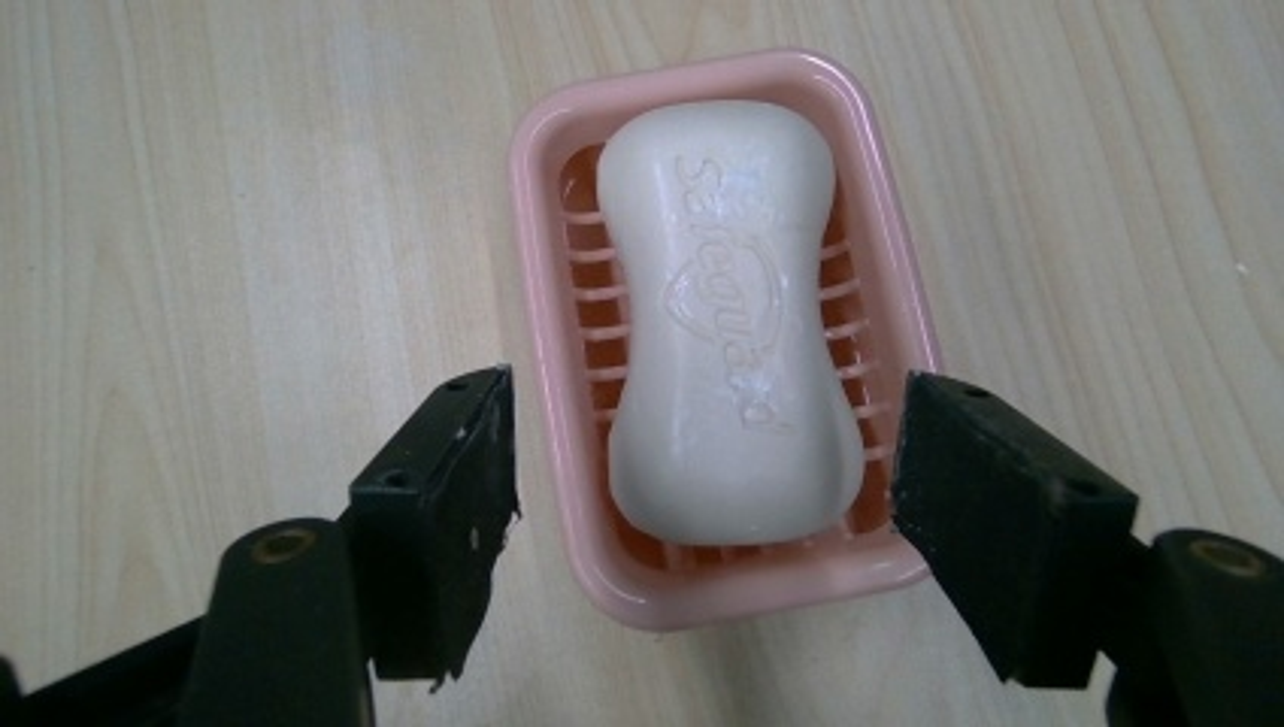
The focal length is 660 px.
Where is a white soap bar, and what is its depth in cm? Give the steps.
Pixel: (737, 452)
Edges: (720, 101), (739, 543)
Apparent size = √((739 - 720)² + (543 - 101)²) = 442 px
Actual size ≈ 8.9 cm
Distance from the camera = focal length · actual size / apparent size = 660 · 8.9 / 442 = 13.3 cm
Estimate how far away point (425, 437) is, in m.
0.08
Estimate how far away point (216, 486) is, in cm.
17.0
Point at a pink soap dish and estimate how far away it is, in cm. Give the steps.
Pixel: (667, 586)
Edges: (686, 68), (778, 608)
Apparent size = √((778 - 686)² + (608 - 68)²) = 548 px
Actual size ≈ 11.9 cm
Distance from the camera = focal length · actual size / apparent size = 660 · 11.9 / 548 = 14.3 cm
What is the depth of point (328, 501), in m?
0.17
